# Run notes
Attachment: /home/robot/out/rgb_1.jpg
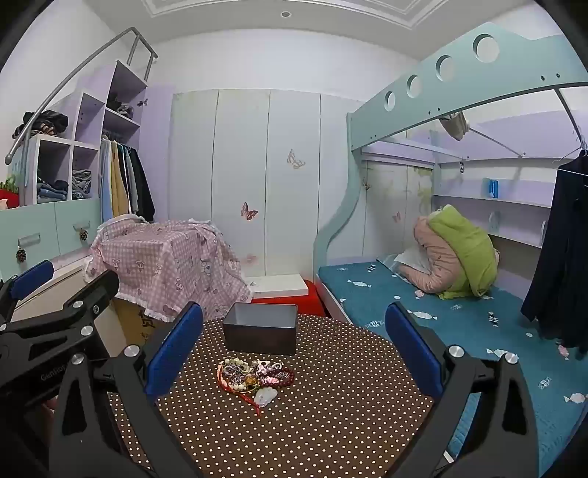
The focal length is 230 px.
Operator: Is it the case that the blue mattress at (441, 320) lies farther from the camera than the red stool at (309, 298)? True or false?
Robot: false
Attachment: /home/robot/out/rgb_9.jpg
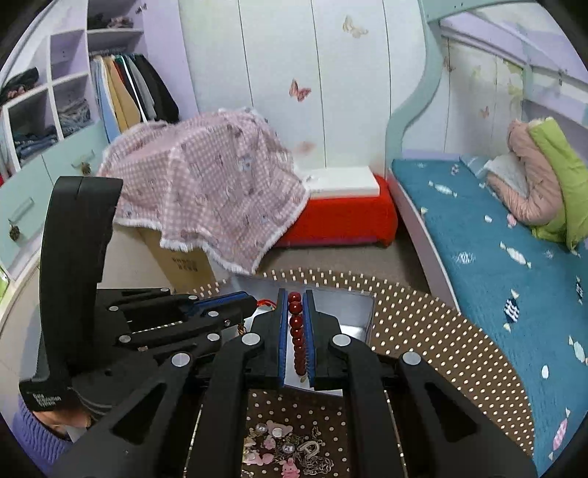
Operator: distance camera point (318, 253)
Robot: 1.34 meters
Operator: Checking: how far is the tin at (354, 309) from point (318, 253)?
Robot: 1.14 meters
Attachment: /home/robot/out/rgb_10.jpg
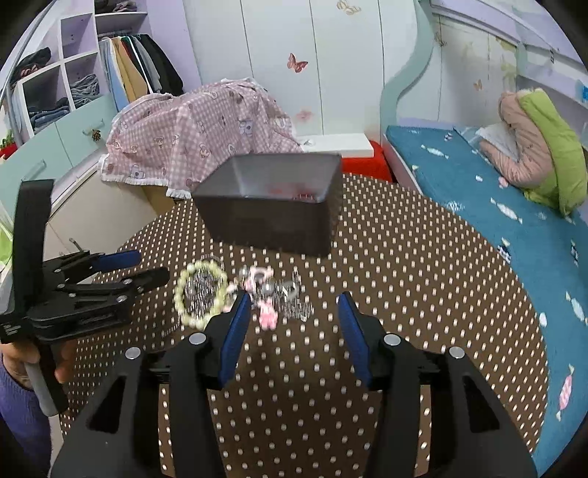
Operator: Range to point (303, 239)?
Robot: 0.21 meters
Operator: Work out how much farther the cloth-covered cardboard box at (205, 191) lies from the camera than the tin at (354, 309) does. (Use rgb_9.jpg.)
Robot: 0.52 meters
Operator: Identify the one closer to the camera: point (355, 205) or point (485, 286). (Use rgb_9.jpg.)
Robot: point (485, 286)
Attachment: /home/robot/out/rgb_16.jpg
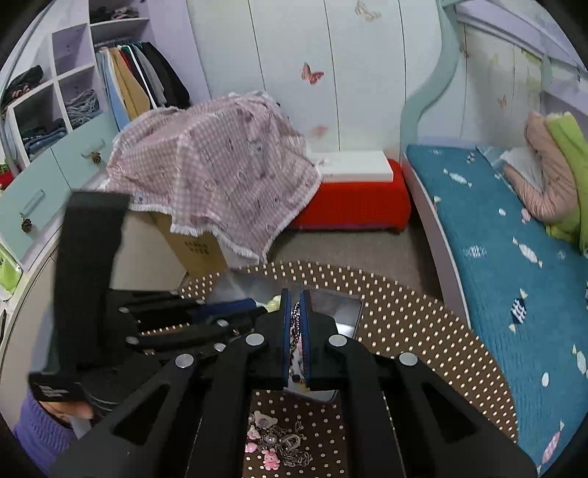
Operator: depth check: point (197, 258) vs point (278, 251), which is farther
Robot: point (278, 251)
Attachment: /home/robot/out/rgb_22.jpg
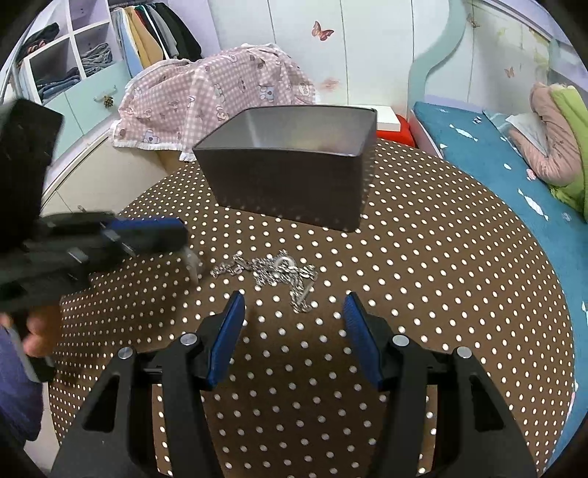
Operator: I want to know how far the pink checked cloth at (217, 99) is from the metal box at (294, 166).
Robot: 0.67 meters
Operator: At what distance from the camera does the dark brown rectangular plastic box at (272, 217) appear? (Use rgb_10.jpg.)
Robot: 0.20 meters
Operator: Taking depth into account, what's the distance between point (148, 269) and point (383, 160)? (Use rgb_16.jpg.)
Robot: 1.35 meters
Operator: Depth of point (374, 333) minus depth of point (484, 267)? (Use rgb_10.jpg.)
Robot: -0.09 meters
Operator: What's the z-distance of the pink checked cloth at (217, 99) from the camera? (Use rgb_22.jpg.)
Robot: 0.61 meters
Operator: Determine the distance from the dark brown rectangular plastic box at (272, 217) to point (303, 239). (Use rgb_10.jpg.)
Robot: 0.03 meters
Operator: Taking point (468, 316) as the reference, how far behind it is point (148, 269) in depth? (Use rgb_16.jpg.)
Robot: 0.46 meters
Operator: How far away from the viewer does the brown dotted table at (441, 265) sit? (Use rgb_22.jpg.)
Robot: 0.14 meters
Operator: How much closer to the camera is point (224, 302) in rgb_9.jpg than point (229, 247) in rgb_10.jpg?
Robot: 0.10 meters
